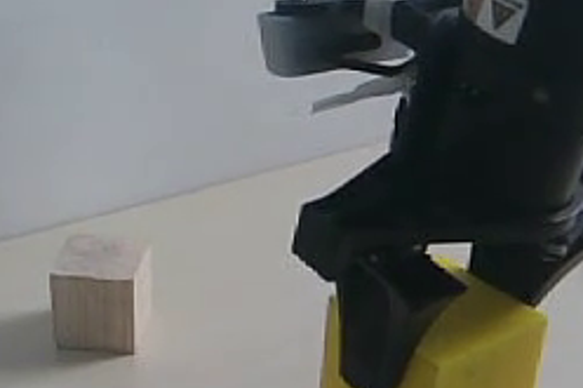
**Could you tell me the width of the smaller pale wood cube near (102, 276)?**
Approximately 5.6 cm

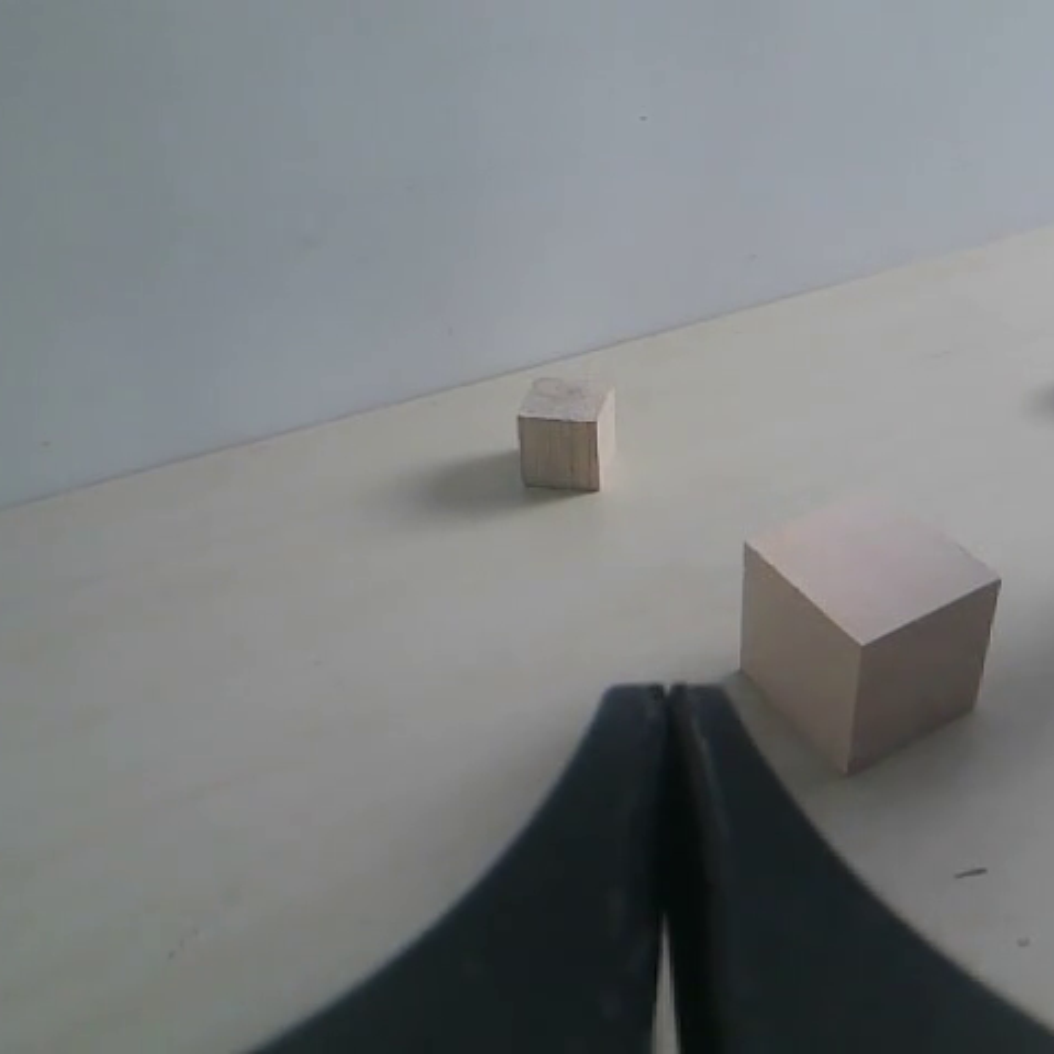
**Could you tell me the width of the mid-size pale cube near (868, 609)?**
Approximately 12.0 cm

